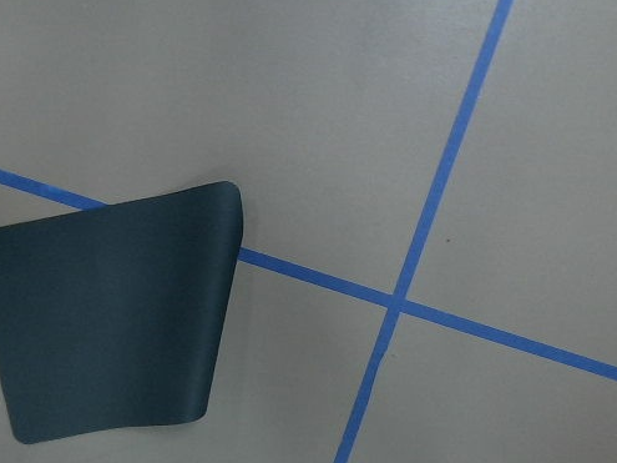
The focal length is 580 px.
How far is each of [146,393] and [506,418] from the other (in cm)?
27.3

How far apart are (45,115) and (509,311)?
1.214ft

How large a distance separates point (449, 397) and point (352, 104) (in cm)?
23.1

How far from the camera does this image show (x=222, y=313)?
42.1 centimetres

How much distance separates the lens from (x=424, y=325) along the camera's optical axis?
0.430m

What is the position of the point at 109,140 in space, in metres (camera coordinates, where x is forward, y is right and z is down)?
(0.419, -0.145, -0.066)

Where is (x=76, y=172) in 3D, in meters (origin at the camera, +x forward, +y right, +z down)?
(0.421, -0.169, -0.043)

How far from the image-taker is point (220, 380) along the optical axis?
432 millimetres

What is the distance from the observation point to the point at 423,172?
0.422 m

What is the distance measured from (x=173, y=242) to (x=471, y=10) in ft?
0.890

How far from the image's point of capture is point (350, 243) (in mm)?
425

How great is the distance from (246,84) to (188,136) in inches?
2.21

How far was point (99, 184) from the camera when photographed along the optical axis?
42.2 centimetres

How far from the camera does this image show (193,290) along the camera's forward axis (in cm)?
41.8

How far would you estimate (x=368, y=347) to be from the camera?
1.414 ft

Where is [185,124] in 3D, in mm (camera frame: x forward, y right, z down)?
(419, -89, -78)

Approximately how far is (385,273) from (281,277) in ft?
0.256

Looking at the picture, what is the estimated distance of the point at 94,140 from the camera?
41.9 cm
